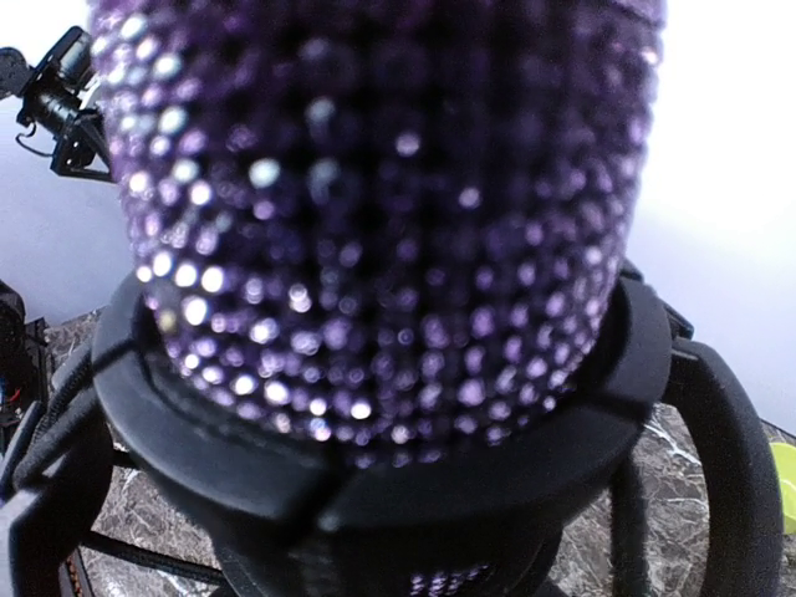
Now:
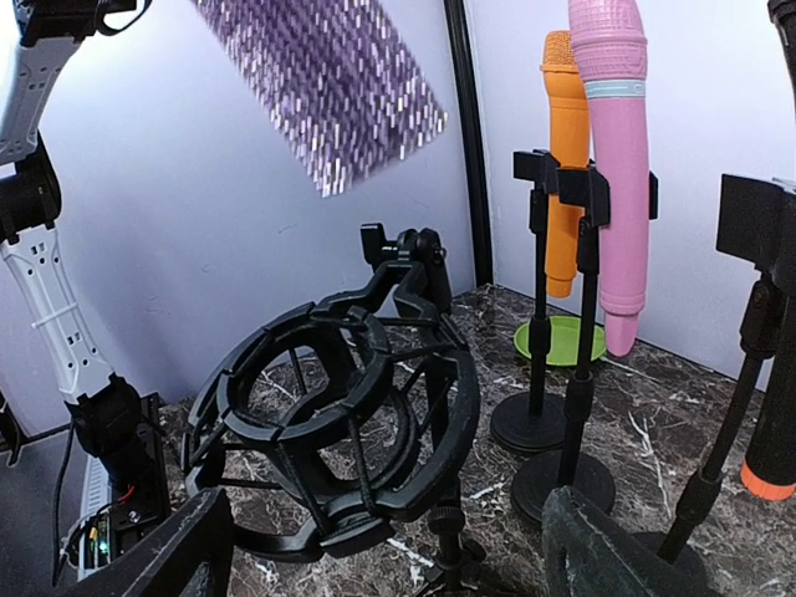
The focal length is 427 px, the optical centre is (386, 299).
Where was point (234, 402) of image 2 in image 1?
moved
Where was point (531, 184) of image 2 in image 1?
hidden
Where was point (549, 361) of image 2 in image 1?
hidden
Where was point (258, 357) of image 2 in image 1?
moved
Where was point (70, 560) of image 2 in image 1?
out of view
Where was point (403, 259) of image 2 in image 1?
moved
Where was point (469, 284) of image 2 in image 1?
hidden
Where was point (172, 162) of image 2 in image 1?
hidden
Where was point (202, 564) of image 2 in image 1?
on the gripper
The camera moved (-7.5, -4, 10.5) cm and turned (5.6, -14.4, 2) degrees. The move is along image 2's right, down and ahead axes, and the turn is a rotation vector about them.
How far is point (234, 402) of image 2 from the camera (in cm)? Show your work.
Same point in image 1: it moved, so can't triangulate
Depth ≈ 10.9 cm
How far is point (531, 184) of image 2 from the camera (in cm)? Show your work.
Same point in image 1: hidden, so can't triangulate
Depth ≈ 76.4 cm
